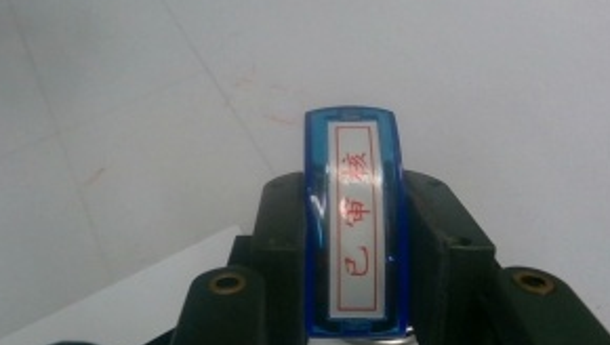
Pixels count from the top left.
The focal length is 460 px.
Input: In this image, is the point at (547, 293) over 130 mm away from the camera? Answer yes or no.
Output: no
Input: Depth-wise, the point at (251, 177) or the slim blue stamp at (354, 219): which comes first?
Output: The slim blue stamp at (354, 219) sits closer.
Input: Given the point at (510, 249) and the point at (533, 127), return the one farther from the camera.
Output: The point at (533, 127).
Input: Can you tell how far the point at (144, 285) is from the camera?
Output: I'd estimate 208 mm.
Input: What's the camera's distance to the point at (329, 66)?
Output: Depth: 278 mm.
Input: what depth is the point at (186, 167) at
Output: Around 243 mm.
Input: Any idea how far the point at (510, 249) is from the slim blue stamp at (354, 219)?
Output: I get 149 mm.
Input: How much distance lies between the point at (547, 293) and the point at (251, 177), point to point?
Output: They're about 182 mm apart.
